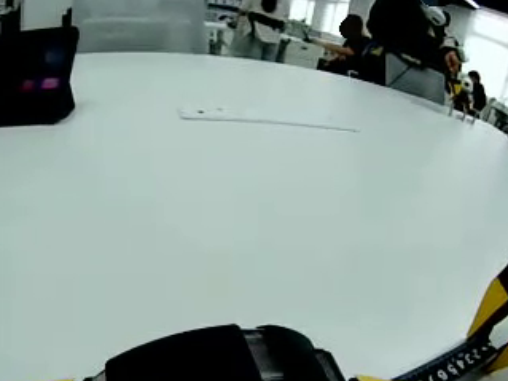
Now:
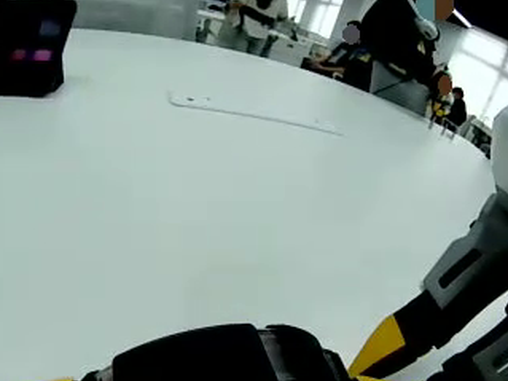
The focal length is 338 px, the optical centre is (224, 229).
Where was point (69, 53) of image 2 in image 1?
[76, 78]
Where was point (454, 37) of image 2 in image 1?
[464, 20]
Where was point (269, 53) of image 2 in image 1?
[284, 57]
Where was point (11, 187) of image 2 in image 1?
[26, 212]
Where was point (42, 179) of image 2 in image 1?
[55, 202]
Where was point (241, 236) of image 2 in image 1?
[253, 243]
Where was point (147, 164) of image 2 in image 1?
[158, 180]
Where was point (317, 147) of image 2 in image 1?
[333, 146]
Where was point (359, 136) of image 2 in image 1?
[376, 130]
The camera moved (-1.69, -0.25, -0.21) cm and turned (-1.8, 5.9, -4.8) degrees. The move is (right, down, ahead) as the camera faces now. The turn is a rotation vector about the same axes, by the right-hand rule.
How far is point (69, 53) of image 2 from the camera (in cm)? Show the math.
In image 1: (76, 78)
Lens distortion: too large to triangulate
Depth by eye: about 54.8 cm
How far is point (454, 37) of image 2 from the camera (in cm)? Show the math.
In image 1: (464, 20)
Lens distortion: too large to triangulate
Depth by eye: about 461.3 cm
